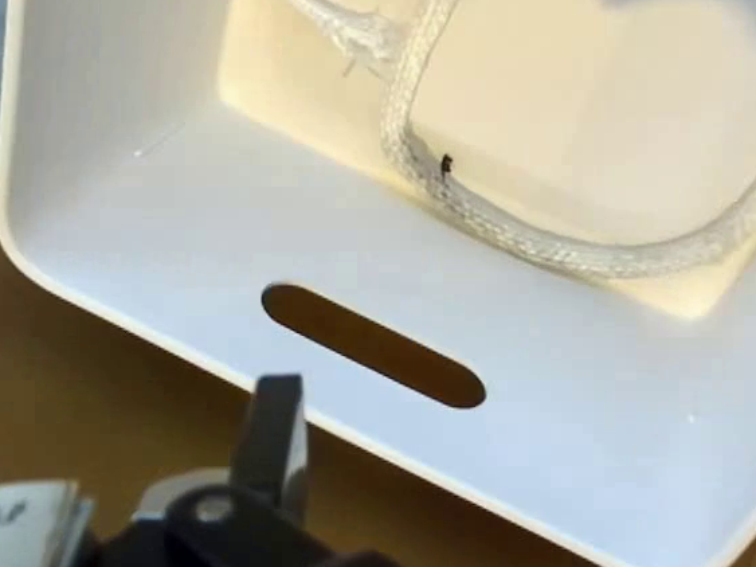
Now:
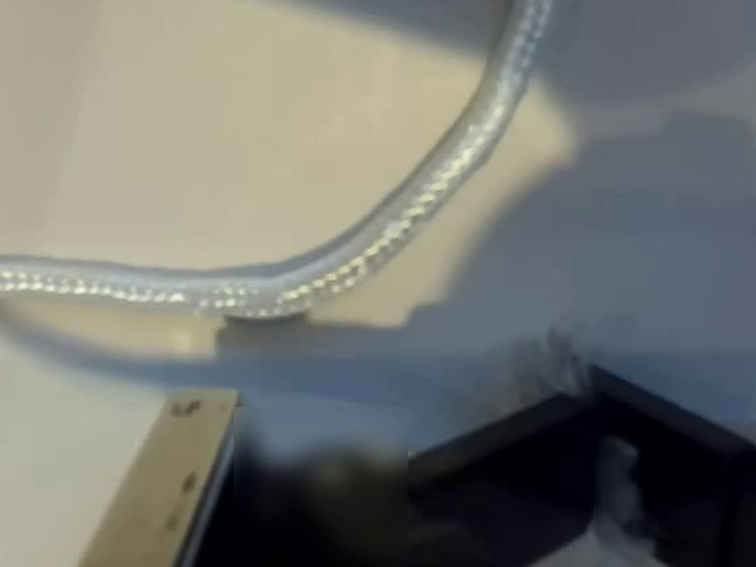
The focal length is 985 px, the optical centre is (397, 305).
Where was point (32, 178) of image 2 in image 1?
out of view
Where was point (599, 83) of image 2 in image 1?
out of view
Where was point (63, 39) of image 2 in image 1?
out of view
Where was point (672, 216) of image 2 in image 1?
out of view
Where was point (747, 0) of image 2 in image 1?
out of view
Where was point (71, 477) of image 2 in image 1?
out of view
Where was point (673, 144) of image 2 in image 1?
out of view
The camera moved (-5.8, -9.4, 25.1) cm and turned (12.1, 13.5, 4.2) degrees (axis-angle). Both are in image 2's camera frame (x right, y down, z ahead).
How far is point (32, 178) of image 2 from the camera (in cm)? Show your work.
In image 1: out of view, so can't triangulate
Depth ≈ 16.0 cm
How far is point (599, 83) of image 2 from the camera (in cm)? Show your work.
In image 1: out of view, so can't triangulate
Depth ≈ 15.0 cm
